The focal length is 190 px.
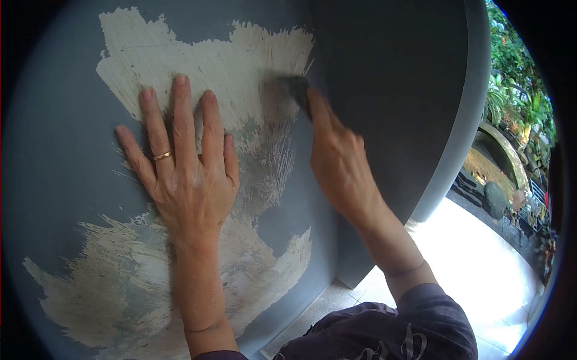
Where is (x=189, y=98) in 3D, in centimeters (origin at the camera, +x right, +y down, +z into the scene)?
(-7.6, -7.5, 12.6)

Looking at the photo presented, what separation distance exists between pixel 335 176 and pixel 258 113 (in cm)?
11.3

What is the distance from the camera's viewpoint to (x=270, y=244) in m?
0.363

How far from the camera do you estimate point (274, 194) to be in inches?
11.70

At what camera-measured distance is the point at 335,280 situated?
57.10 inches

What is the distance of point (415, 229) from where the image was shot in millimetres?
1340

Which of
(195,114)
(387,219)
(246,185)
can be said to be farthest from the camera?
(246,185)

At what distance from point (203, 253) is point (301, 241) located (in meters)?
0.331

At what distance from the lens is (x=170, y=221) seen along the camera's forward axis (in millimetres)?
158

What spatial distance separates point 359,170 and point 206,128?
15.3cm

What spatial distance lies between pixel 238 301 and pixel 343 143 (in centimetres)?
41.9

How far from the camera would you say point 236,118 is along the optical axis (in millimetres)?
187

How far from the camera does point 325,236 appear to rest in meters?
0.591

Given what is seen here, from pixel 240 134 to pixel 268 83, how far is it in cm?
7.0

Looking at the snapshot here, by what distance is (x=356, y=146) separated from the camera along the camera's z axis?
0.588 feet

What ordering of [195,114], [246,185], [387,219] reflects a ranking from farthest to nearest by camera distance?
1. [246,185]
2. [387,219]
3. [195,114]

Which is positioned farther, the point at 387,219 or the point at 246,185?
the point at 246,185

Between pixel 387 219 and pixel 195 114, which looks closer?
pixel 195 114

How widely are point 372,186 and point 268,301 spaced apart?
53.0cm

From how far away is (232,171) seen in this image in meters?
0.185

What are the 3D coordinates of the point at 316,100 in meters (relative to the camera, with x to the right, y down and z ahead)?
(0.042, -0.104, 0.197)

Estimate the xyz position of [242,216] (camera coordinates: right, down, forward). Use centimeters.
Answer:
(-5.6, 4.1, 26.7)
